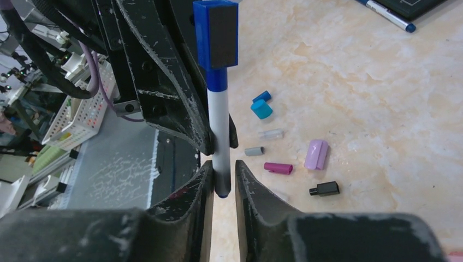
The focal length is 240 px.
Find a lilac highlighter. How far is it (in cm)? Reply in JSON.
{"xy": [314, 164], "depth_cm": 29.6}
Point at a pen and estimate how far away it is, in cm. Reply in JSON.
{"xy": [397, 23], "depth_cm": 33.6}
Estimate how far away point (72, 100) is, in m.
0.916
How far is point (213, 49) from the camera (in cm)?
8.6
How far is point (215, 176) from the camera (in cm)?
12.7
